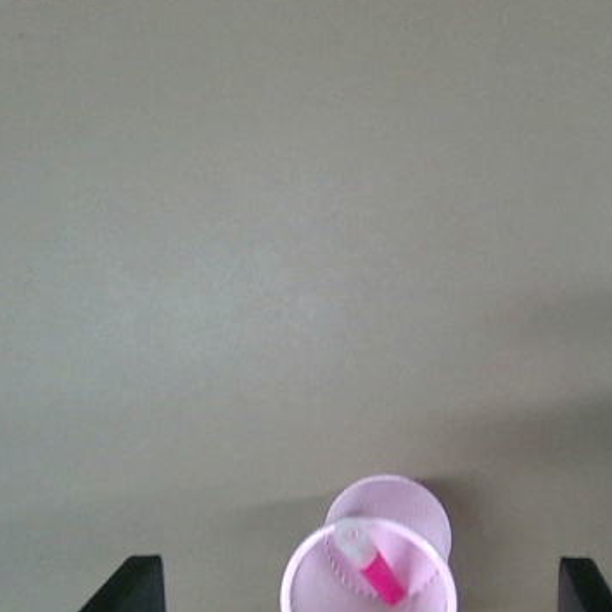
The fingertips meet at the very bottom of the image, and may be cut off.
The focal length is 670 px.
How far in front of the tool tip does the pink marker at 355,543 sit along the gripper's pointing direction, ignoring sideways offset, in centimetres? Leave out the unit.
16.5
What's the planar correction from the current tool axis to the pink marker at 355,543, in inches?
left by 0.6 / down by 2.0
